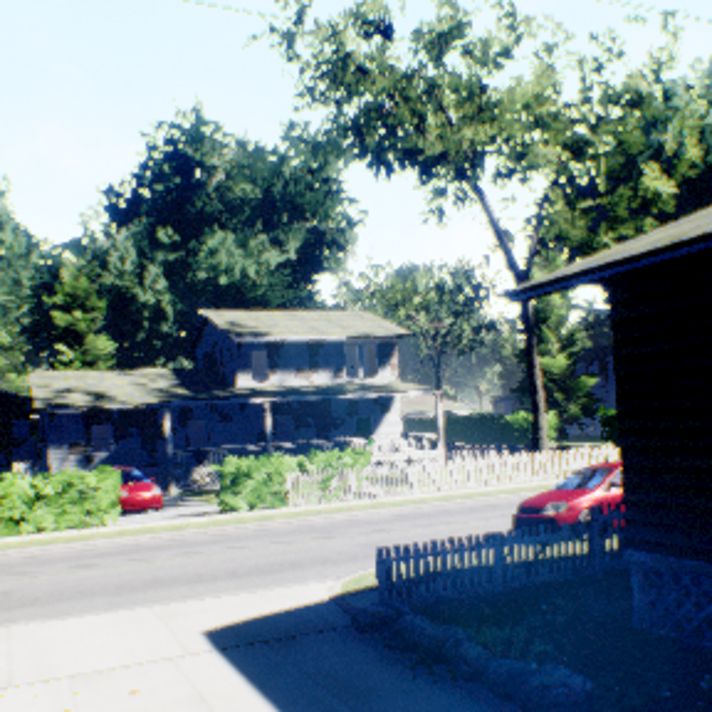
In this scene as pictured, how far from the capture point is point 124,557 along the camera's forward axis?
18836mm

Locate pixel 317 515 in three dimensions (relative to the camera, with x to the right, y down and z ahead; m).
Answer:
(-1.16, 5.01, 24.22)

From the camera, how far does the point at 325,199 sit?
6848 centimetres

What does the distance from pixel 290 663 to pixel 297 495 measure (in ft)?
59.6

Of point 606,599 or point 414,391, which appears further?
point 414,391

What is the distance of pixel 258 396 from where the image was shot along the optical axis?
132ft

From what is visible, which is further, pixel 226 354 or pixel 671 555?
pixel 226 354

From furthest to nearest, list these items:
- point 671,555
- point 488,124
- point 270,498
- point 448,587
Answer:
point 488,124, point 270,498, point 448,587, point 671,555

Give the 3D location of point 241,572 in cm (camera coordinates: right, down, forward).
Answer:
(-232, 443, 1580)

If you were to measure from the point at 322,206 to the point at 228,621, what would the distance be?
59.3 meters

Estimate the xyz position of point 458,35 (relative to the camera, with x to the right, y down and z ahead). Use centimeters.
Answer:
(365, -1109, 2880)

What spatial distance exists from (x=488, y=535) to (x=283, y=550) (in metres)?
7.35

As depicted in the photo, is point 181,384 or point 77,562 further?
point 181,384

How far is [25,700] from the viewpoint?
345 inches

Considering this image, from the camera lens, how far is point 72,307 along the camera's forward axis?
57490mm

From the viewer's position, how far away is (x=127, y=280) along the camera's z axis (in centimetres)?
6130

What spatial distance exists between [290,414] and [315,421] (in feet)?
5.21

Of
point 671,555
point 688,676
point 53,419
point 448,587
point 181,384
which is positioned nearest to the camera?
point 688,676

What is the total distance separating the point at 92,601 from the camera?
45.4 ft

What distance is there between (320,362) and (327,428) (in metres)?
3.98

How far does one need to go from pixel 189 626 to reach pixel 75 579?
5.85m

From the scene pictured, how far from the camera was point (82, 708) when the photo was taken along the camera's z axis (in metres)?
8.39

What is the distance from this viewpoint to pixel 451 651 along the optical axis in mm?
8663
